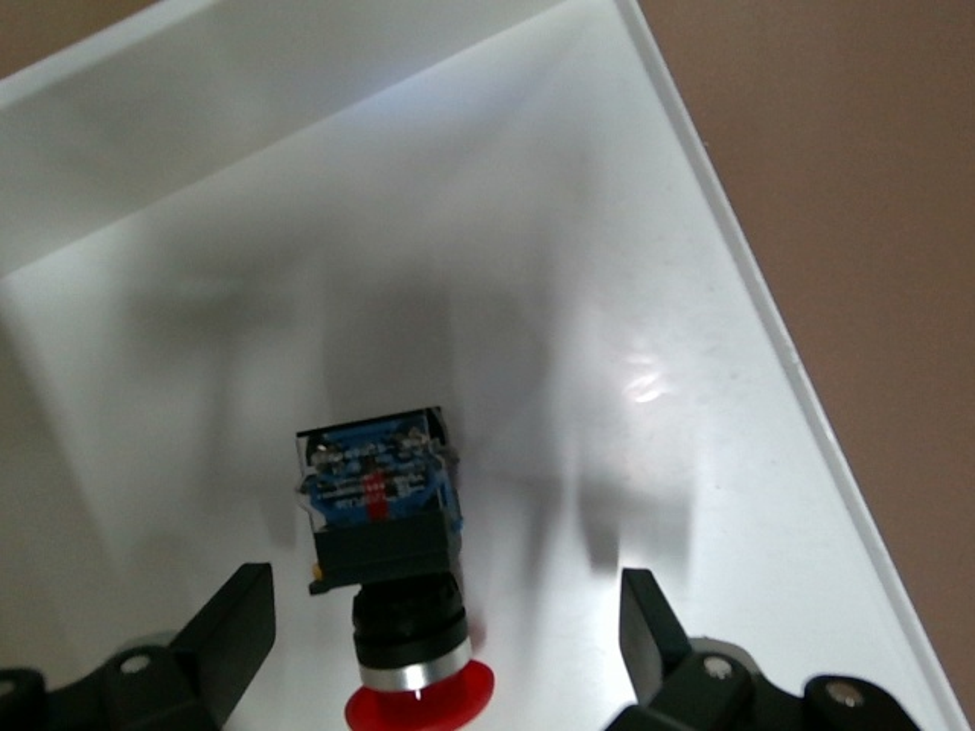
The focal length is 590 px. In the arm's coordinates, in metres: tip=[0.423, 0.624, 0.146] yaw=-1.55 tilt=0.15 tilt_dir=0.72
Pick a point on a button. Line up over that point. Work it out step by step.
Button: pixel (384, 573)
Going straight down, the gripper lands at: (452, 582)
Gap right in the image ≈ -0.013 m
Gap up in the image ≈ 0.010 m
Image right, in the arm's axes = (cos(yaw), sin(yaw)) = (cos(-1.55), sin(-1.55)) = (0.021, -1.000)
Image up, in the arm's axes = (-sin(yaw), cos(yaw)) = (1.000, 0.021)
Move = gap right * image right + gap up * image up = -0.013 * (0.021, -1.000) + 0.010 * (1.000, 0.021) = (0.010, 0.013) m
Goal = tip + move = (0.423, 0.624) + (0.010, 0.013) = (0.433, 0.637) m
Distance to move = sqrt(0.010^2 + 0.013^2) = 0.016 m
Lined up to begin with (within 0.02 m)? 0.016 < 0.02, so yes
